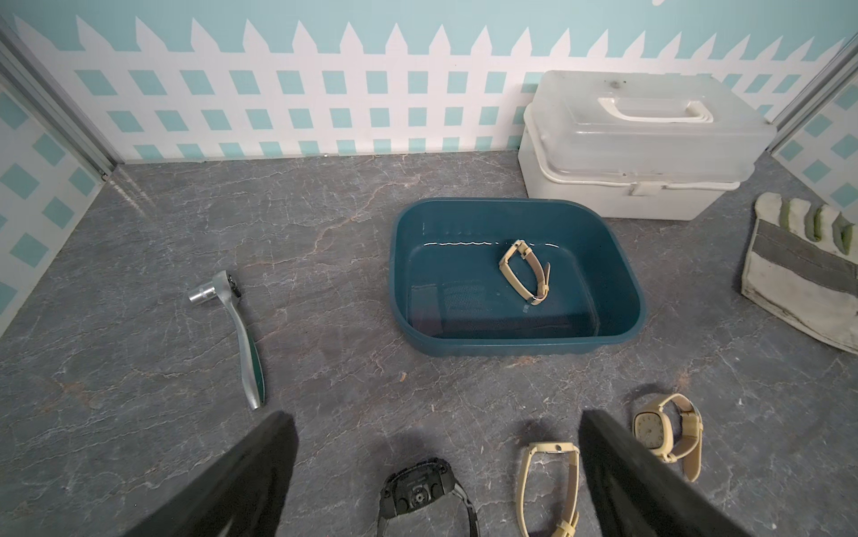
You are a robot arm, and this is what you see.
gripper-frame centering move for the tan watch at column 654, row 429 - right: 19.8cm, down: 16.1cm
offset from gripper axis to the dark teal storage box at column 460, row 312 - right: 3.1cm, down: 11.3cm
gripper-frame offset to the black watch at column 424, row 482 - left: 0.6cm, down: 13.9cm, forward: 6.0cm
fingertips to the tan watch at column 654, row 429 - 27.9cm
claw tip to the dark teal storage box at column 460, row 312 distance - 24.3cm
